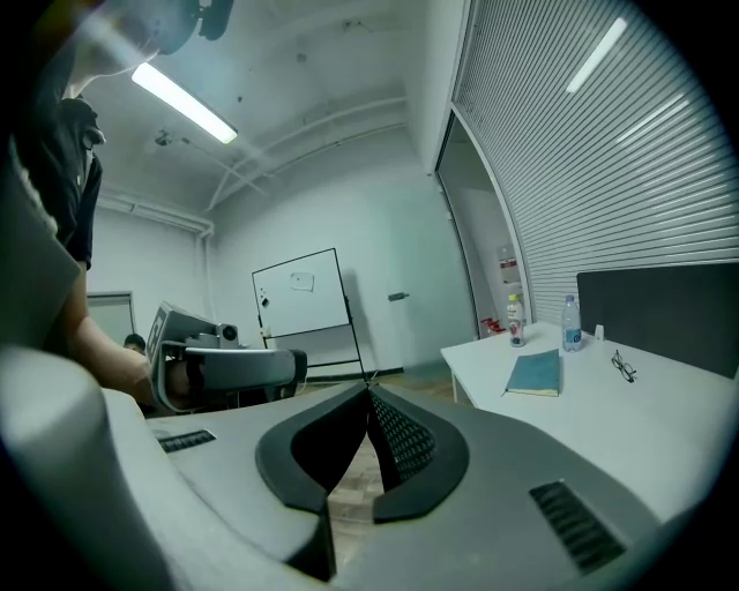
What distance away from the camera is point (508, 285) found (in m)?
1.772

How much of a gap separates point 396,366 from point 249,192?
358.3 cm

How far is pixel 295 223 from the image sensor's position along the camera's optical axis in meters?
2.272

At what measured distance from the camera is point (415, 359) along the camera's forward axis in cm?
186.8

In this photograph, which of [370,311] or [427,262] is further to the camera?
[370,311]

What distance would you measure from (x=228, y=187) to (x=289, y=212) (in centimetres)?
132.6

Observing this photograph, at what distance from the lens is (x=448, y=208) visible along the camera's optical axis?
1749mm

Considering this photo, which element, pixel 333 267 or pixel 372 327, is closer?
pixel 333 267

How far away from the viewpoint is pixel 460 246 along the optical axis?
175.1cm

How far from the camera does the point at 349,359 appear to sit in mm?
2142

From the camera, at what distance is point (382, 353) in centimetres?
217.6

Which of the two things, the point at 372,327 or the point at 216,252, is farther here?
the point at 216,252

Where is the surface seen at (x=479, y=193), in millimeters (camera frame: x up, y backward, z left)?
(1347, -1929, -1471)

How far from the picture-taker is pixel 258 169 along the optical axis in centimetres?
205.9

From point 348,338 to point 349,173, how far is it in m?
2.244

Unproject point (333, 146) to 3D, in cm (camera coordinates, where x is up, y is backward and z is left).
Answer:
(216.8, -208.4, 54.3)

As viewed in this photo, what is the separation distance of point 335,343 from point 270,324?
860 millimetres

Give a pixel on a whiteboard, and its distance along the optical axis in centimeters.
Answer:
(301, 294), 196.9 centimeters
